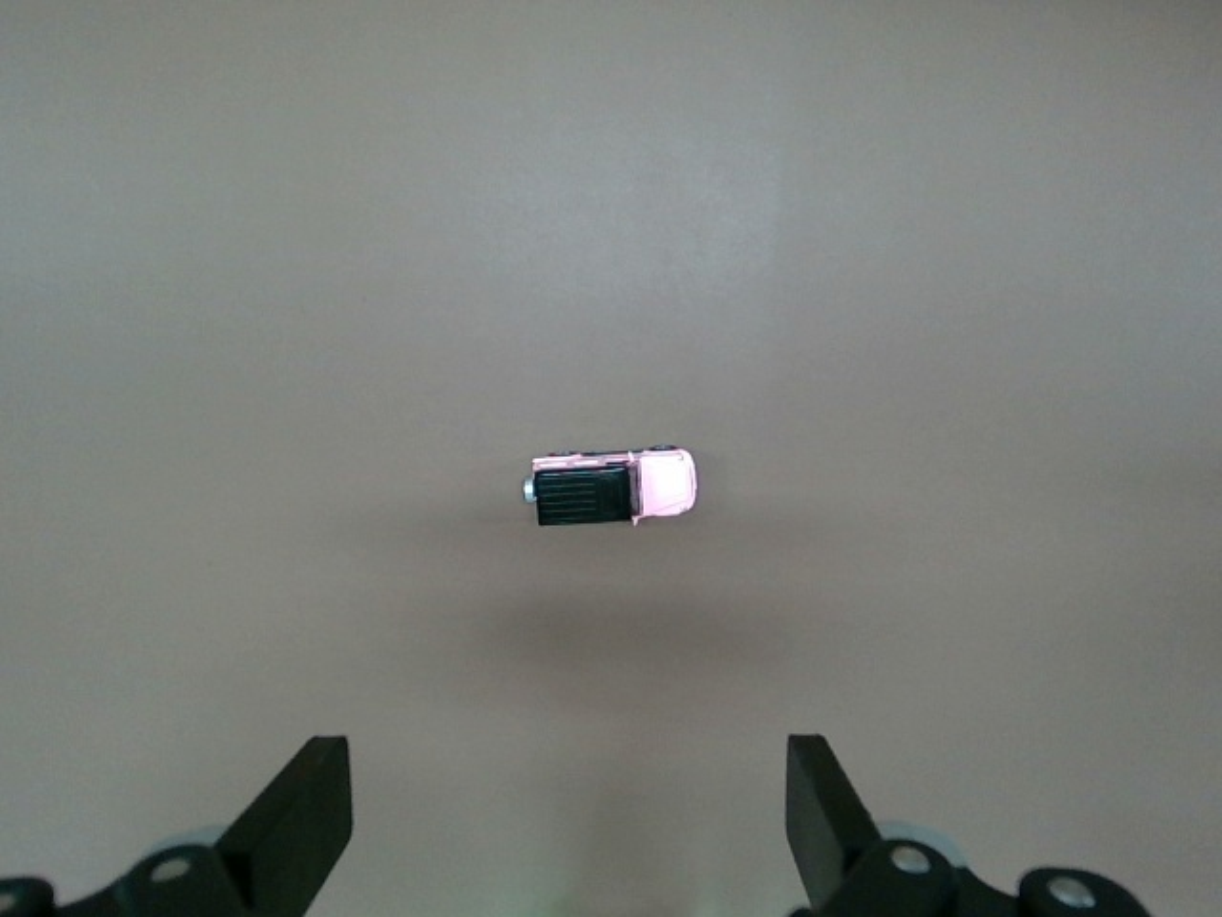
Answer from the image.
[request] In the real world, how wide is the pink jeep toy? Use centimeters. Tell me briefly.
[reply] About 5.1 centimetres.
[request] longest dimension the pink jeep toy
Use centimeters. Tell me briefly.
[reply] My estimate is 13.0 centimetres.
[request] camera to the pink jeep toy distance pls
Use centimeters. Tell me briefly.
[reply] About 54.9 centimetres from the camera.
